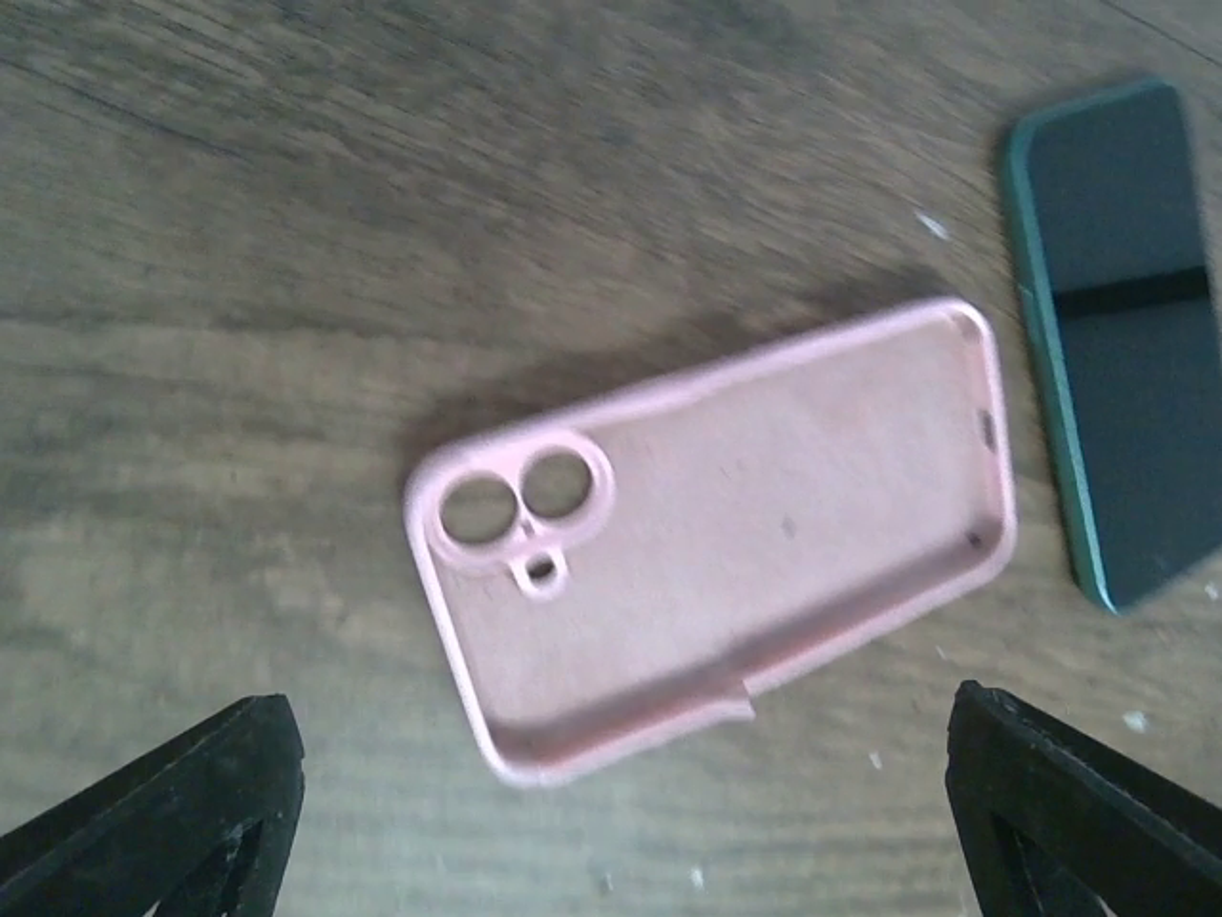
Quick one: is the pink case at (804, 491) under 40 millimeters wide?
No.
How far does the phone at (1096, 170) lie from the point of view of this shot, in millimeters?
Roughly 205 millimeters.
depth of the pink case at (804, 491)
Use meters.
Depth: 0.186 meters.
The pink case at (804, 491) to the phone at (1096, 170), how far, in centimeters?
About 12.5 centimeters.
